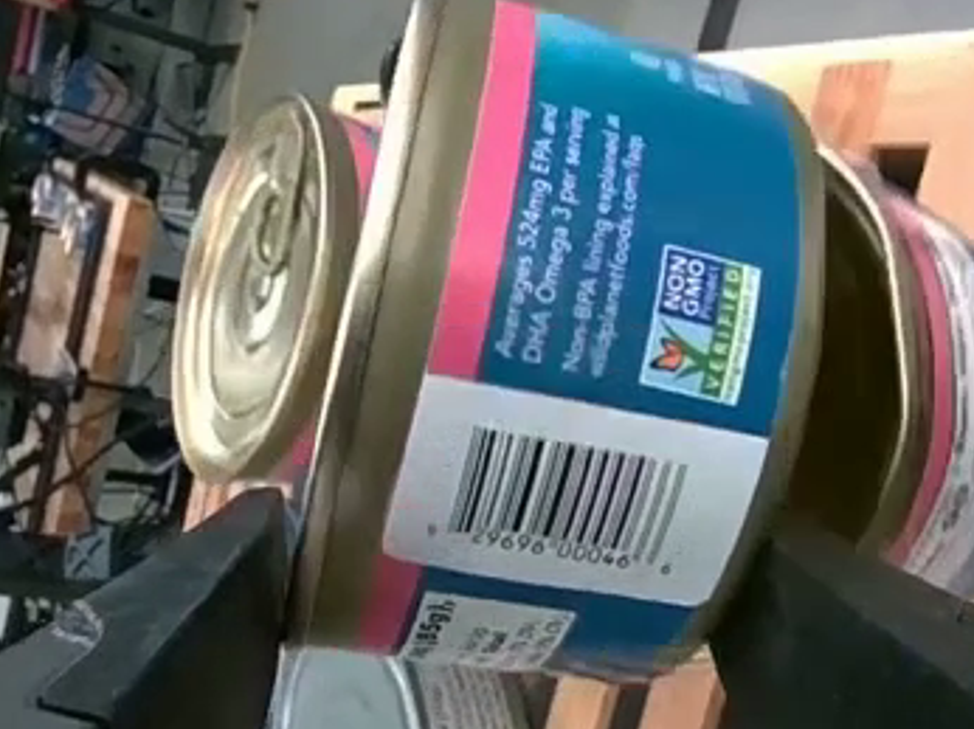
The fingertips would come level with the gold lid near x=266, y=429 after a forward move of 6.9 cm.
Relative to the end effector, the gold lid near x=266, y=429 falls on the left.
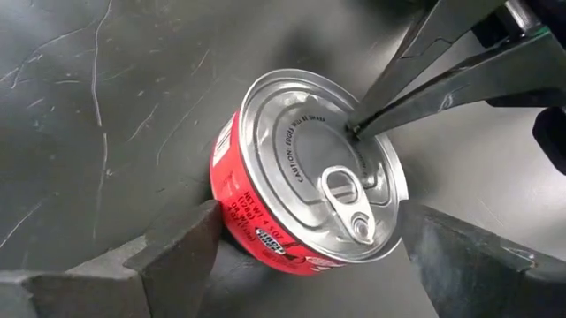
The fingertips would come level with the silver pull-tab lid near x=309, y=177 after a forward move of 1.0 cm.
